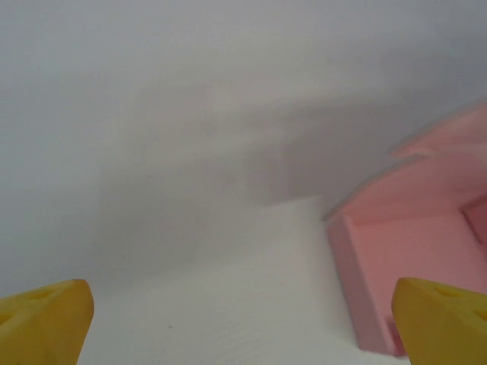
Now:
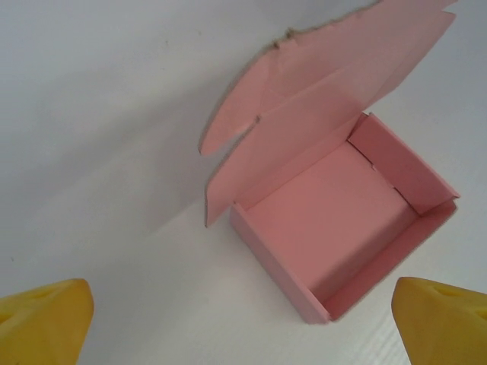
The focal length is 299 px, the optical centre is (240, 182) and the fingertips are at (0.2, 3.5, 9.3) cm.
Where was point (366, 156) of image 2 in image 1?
[476, 232]
